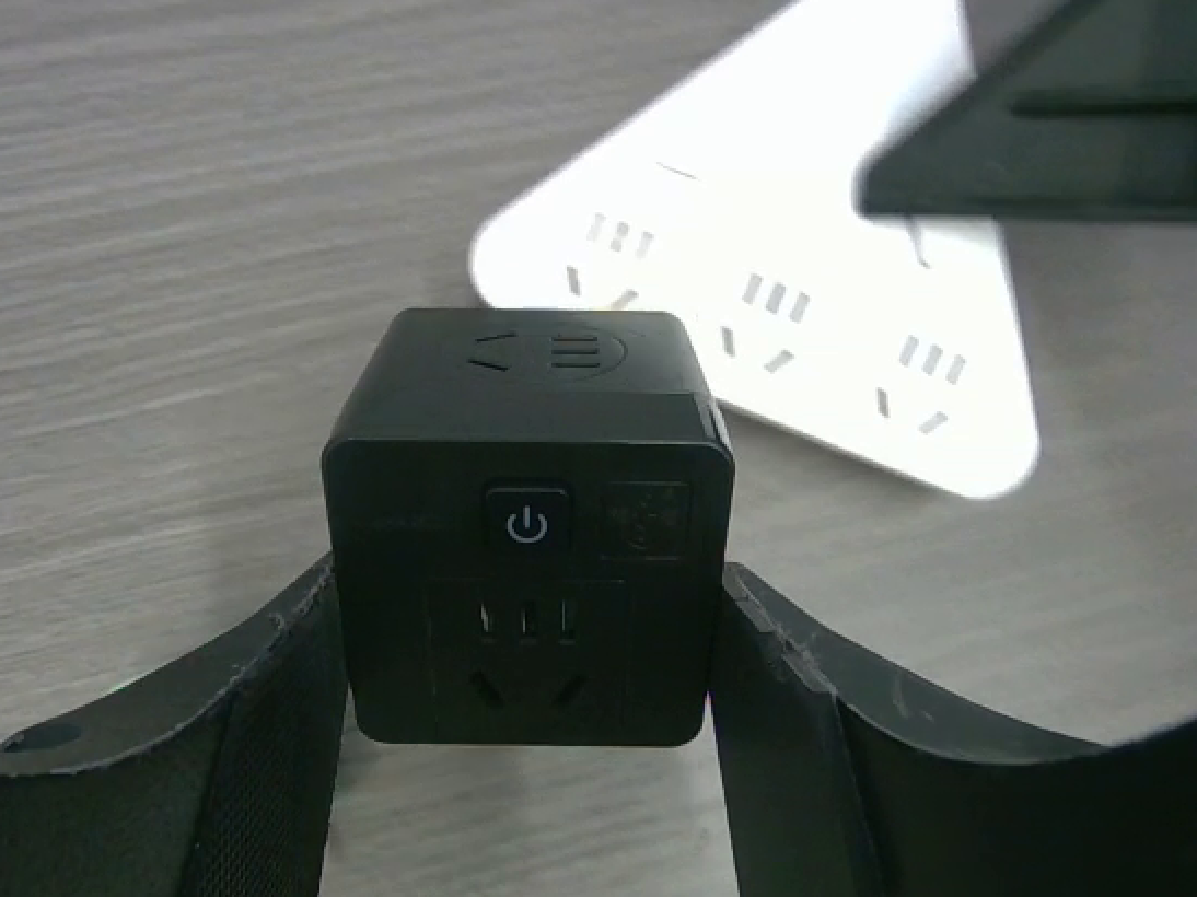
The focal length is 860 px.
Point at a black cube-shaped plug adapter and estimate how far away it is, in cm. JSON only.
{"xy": [530, 464], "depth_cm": 11.8}
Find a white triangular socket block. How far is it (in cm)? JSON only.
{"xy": [856, 333], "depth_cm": 21.4}
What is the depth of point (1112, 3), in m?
0.173
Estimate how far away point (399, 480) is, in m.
0.119
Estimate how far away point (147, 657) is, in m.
0.221
